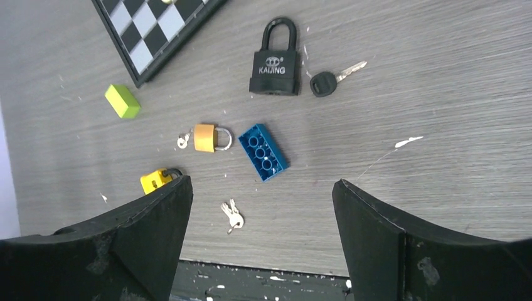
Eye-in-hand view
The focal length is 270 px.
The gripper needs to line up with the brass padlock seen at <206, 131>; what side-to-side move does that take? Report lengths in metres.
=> Left by 0.08 meters.
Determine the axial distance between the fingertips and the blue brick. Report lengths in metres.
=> 0.11 meters.
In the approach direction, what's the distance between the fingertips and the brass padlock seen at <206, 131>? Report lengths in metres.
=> 0.17 meters.
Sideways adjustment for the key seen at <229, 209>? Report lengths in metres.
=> Left by 0.05 meters.
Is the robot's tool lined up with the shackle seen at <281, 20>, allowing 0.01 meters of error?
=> No.
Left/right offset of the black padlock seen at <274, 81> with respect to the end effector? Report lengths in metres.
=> Right by 0.01 meters.
